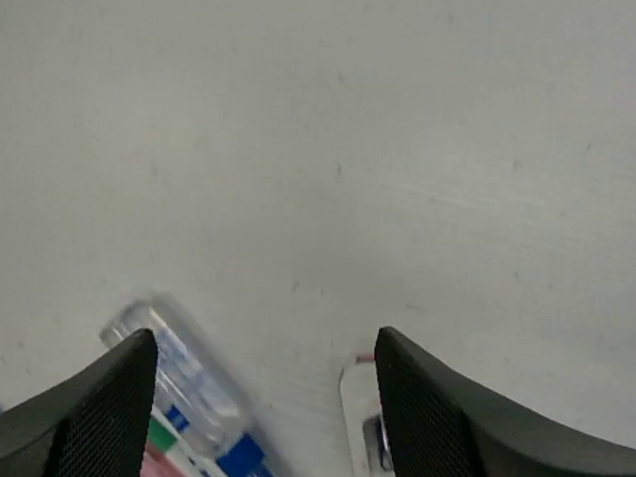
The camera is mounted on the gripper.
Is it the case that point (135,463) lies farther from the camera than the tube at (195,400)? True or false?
false
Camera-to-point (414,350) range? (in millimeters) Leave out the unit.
121
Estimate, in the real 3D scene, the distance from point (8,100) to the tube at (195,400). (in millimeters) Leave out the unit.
208
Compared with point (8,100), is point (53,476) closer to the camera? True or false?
true
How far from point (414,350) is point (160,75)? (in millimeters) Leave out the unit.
252
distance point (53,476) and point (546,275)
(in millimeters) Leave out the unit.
269
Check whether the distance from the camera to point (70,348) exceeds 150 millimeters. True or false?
true
